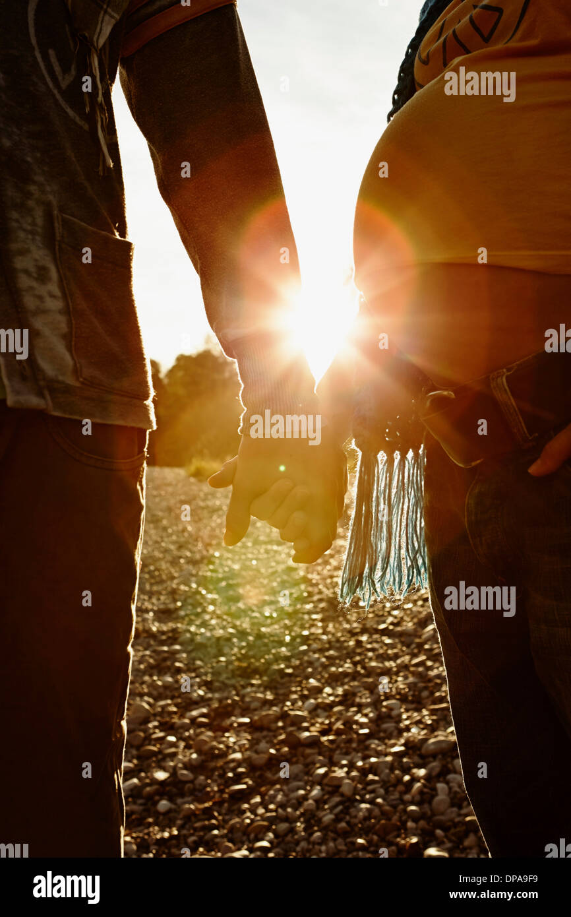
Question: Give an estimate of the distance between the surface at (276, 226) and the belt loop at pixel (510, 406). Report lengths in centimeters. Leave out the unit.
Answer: 32.3

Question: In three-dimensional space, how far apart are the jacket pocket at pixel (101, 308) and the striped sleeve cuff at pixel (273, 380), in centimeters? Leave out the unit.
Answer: 19.4

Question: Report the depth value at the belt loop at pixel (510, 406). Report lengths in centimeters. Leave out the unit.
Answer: 84.1

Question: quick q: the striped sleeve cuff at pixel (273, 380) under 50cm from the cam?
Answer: nope

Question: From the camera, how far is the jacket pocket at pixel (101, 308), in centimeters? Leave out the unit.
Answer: 82.4

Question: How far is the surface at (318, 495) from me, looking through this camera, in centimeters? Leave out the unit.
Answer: 86.2

